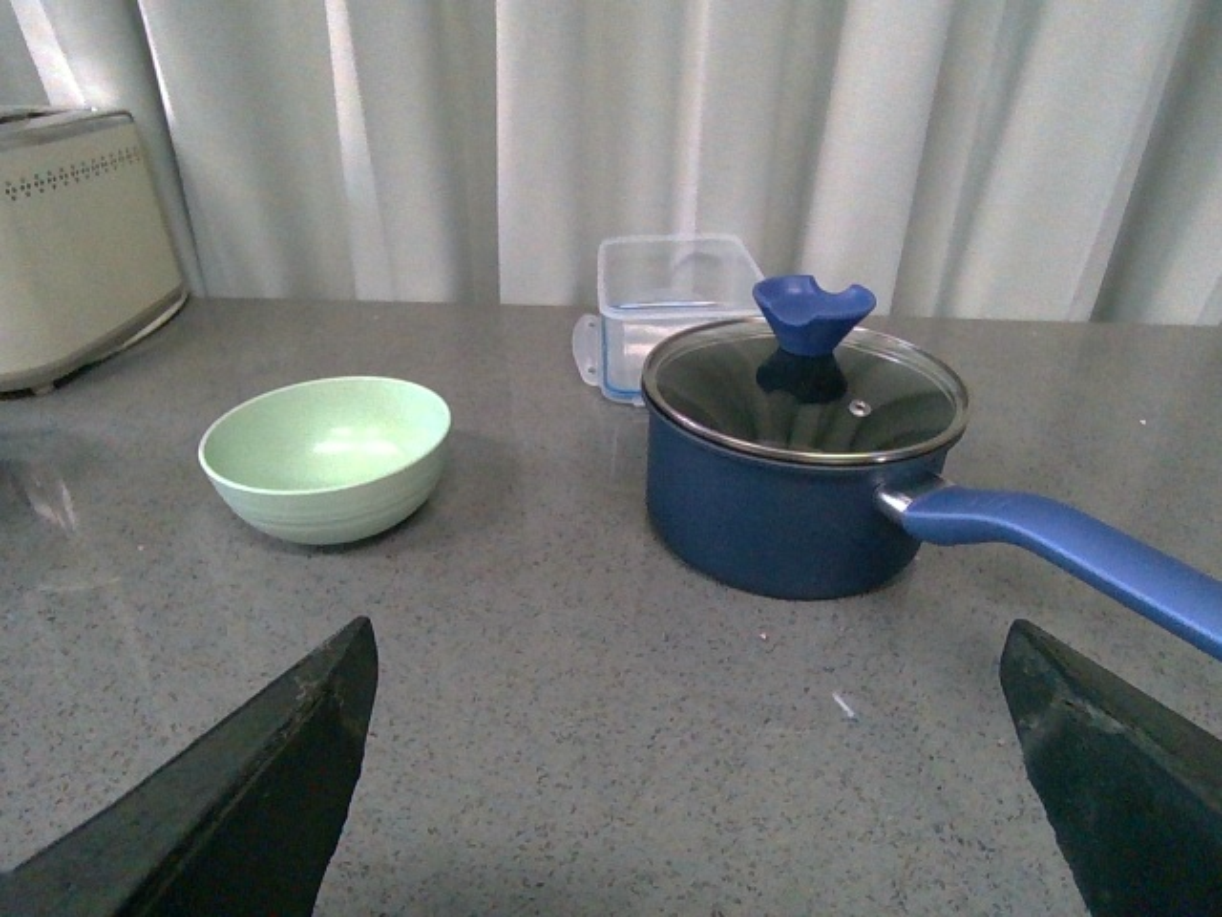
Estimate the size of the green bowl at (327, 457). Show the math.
Real size ≈ 12.5 cm
Opposite edges: (199, 461), (443, 461)
Apparent size = 443 - 199 = 244 px
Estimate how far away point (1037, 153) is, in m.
0.68
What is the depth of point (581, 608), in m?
0.39
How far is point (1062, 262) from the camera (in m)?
0.73
